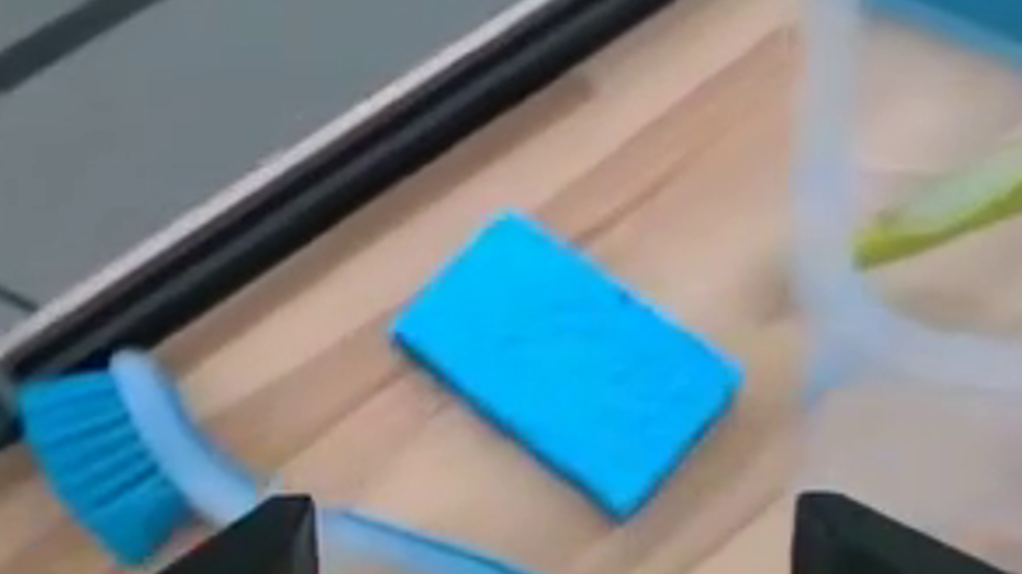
Q: Which direction, right or left, would a robot push the blue brush at [120, 411] to get it to the blue sponge at [586, 376]?
A: right
Q: Is the width of the blue sponge at [586, 376] greater than 40 mm? Yes or no?
A: Yes
